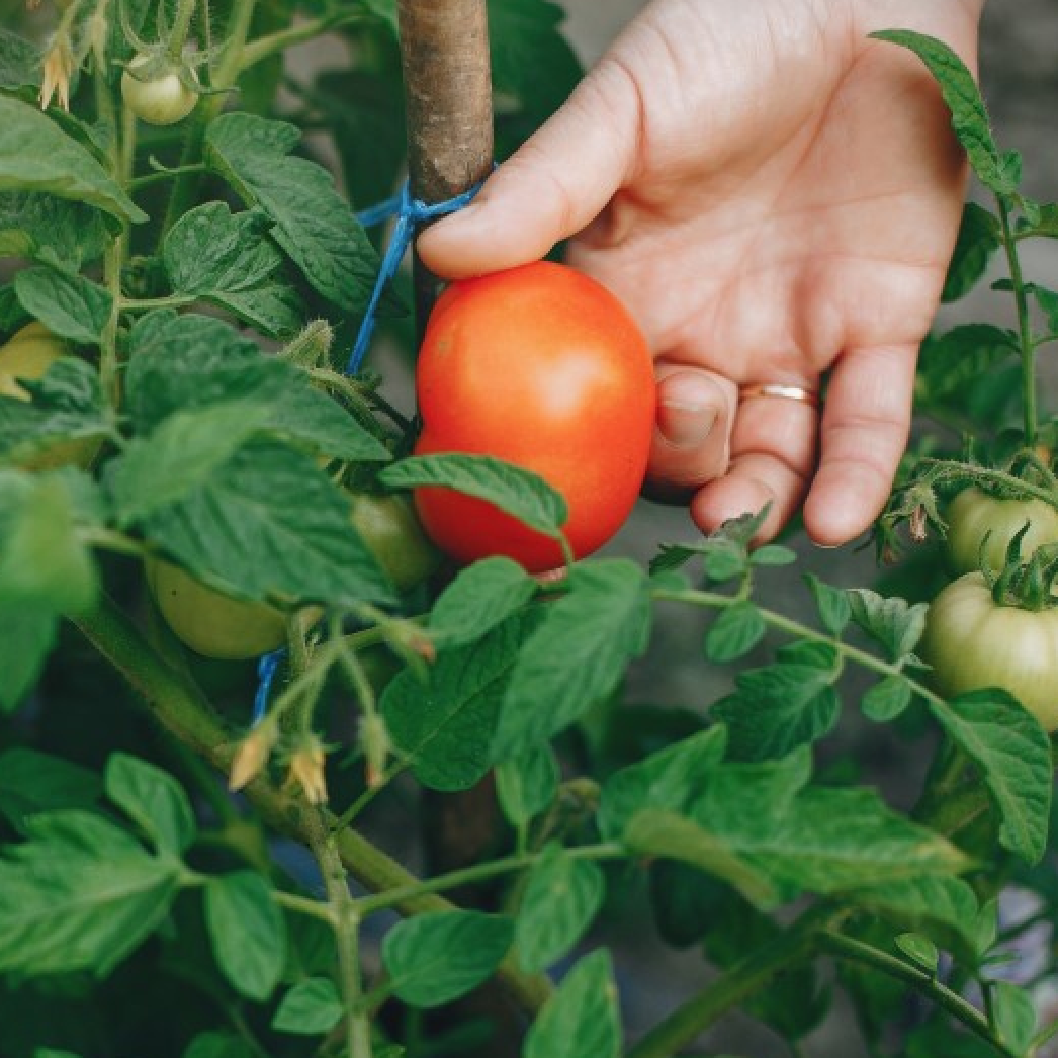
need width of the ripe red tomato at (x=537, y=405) About 0.054 m.
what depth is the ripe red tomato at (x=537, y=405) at It's roughly 0.467 m from the lens.
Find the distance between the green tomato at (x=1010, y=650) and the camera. I'd estimate 0.453 m.
